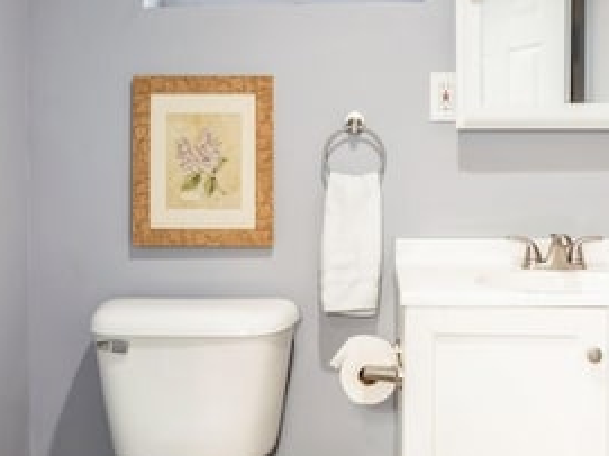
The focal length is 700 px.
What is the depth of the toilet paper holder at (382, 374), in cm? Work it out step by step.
Opposite edges: (357, 375), (400, 375)
Physical size ≈ 9.8 cm
Size in the image = 400 - 357 = 43 px
Depth = focal length · physical size / size in the image = 700 · 9.8 / 43 = 159.5 cm
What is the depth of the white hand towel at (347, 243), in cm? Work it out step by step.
Opposite edges: (353, 174), (350, 316)
Physical size ≈ 36.8 cm
Size in the image = √((353 - 350)² + (316 - 174)²) = 142 px
Depth = focal length · physical size / size in the image = 700 · 36.8 / 142 = 181.4 cm
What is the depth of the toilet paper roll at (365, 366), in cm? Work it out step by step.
Opposite edges: (329, 365), (401, 365)
Physical size ≈ 16.6 cm
Size in the image = 401 - 329 = 72 px
Depth = focal length · physical size / size in the image = 700 · 16.6 / 72 = 161.4 cm
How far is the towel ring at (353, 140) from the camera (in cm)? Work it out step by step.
Opposite edges: (361, 112), (322, 185)
Physical size ≈ 22.0 cm
Size in the image = √((361 - 322)² + (185 - 112)²) = 83 px
Depth = focal length · physical size / size in the image = 700 · 22.0 / 83 = 185.5 cm
